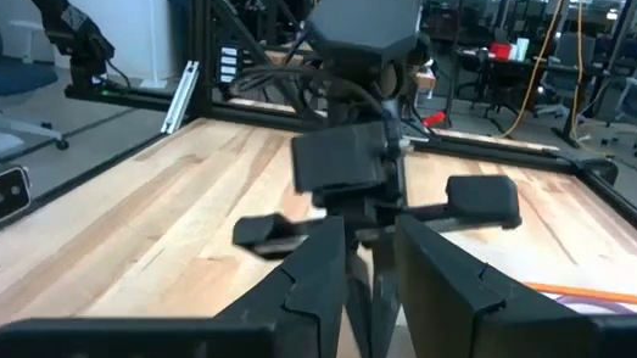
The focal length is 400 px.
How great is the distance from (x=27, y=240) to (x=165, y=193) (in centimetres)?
14.5

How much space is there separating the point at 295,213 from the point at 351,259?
23.7 centimetres

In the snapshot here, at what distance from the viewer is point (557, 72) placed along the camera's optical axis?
137.09 inches

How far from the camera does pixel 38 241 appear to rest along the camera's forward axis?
0.379 metres

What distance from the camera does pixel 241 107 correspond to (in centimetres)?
81.3

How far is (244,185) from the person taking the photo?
1.757ft

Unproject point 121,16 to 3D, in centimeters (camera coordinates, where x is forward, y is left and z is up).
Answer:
(359.8, 176.6, 146.1)

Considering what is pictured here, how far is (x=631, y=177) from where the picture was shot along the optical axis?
10.403 feet

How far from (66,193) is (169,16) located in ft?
12.396

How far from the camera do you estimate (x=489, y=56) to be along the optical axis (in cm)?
340.6

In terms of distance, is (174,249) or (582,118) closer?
(174,249)

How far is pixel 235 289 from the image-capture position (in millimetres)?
346

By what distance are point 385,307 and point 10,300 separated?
0.282 meters

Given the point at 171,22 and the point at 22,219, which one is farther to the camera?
the point at 171,22

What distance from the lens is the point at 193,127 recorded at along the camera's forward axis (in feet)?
2.397

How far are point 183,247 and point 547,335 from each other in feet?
1.264

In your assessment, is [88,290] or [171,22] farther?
[171,22]

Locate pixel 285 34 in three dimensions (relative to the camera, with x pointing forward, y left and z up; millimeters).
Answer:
(2066, 170, 755)

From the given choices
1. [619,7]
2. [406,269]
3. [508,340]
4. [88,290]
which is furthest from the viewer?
[619,7]

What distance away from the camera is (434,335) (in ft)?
0.257

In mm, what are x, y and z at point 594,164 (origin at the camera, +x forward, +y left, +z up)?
(690, -504, 25)

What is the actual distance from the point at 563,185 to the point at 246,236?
60.2 centimetres

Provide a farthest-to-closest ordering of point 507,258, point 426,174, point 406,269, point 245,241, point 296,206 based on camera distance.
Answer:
point 426,174 > point 296,206 > point 507,258 > point 245,241 > point 406,269
